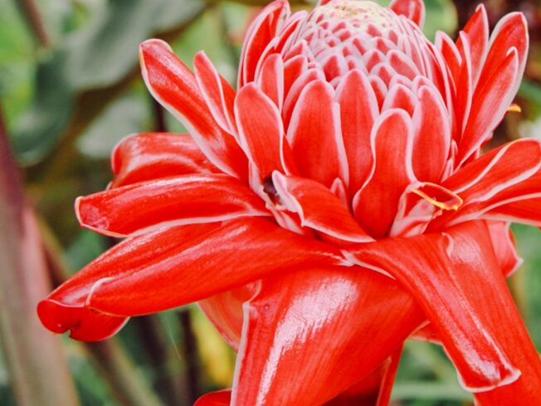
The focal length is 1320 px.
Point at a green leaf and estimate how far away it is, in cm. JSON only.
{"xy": [96, 64], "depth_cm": 52.7}
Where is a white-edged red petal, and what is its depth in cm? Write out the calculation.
Pixel: (207, 266)
Opposite edges: (86, 299), (331, 247)
Apparent size = sqrt((331 - 86)^2 + (299 - 247)^2) = 250 px
Actual size ≈ 6.2 cm
Depth = focal length * actual size / apparent size = 1320 * 6.2 / 250 = 32.7 cm
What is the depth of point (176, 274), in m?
0.324
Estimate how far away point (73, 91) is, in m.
0.527
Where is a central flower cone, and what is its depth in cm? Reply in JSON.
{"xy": [340, 221], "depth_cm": 32.7}
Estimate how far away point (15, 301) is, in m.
0.409
